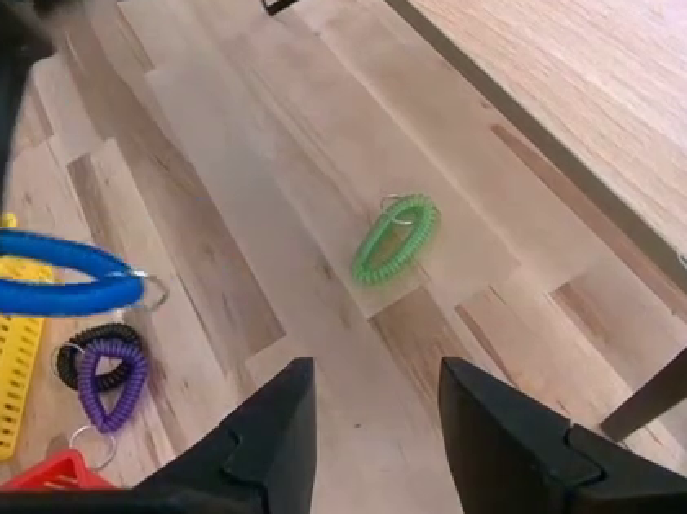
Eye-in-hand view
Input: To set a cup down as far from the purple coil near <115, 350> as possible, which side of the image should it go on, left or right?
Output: right
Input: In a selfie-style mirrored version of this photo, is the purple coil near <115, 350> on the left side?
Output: no
